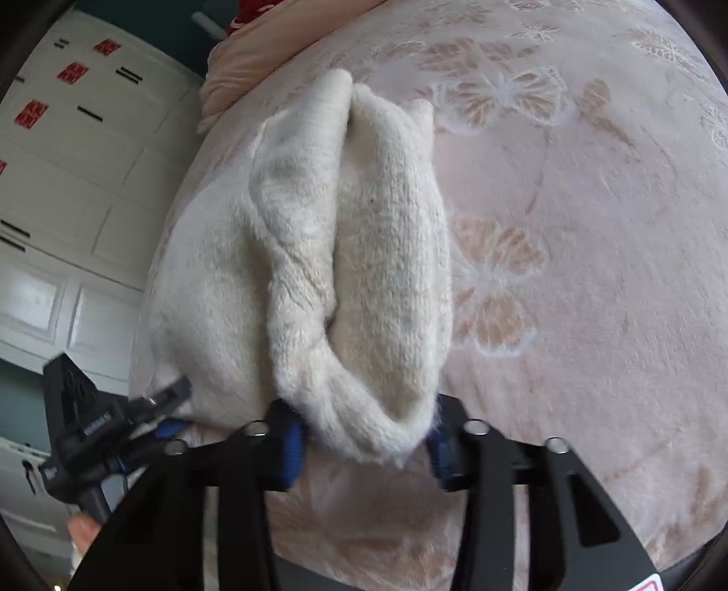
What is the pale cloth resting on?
It is resting on a pinkish bedspread with butterfly designs.
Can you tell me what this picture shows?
A black gripper is at a folded, cream-coloured piece of soft fabric lying on a pink patterned bedspread, with white panelled furniture or doors in the background.
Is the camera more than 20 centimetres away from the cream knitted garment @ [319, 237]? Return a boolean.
false
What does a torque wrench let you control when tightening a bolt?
How much torque is applied
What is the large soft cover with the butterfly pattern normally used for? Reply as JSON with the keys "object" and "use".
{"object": "bedspread", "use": "covering a bed and keeping people warm"}
